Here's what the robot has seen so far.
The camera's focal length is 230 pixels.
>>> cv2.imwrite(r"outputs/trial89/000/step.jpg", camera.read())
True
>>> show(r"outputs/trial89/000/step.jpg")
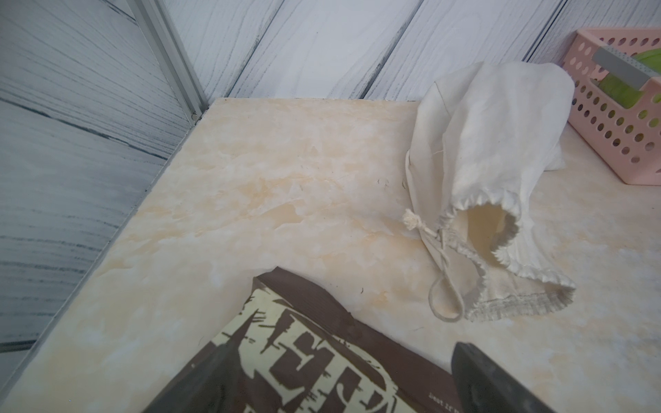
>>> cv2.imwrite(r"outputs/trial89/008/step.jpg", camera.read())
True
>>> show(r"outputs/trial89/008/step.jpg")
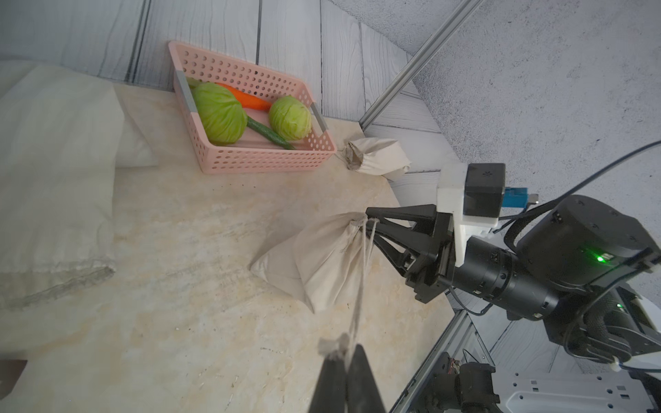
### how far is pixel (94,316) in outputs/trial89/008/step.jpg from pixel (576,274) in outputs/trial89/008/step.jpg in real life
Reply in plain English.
I'd say 48.1 centimetres.

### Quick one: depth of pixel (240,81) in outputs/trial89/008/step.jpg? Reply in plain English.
Approximately 48.2 centimetres.

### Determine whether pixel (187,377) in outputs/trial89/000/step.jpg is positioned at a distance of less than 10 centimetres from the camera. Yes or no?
yes

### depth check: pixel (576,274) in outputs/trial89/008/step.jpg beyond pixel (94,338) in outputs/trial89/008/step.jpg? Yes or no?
no

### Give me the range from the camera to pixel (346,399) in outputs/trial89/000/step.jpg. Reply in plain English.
Its depth is about 11.0 centimetres.

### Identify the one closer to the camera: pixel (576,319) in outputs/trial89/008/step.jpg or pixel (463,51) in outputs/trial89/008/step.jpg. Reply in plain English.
I'd say pixel (576,319) in outputs/trial89/008/step.jpg.

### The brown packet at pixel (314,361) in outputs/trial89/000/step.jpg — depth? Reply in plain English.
About 12.0 centimetres from the camera.

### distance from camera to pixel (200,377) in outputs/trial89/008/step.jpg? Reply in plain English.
About 30.0 centimetres from the camera.

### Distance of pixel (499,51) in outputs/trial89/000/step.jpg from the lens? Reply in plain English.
That's 32.8 centimetres.

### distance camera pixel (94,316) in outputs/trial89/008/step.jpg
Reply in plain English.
Its depth is about 26.5 centimetres.

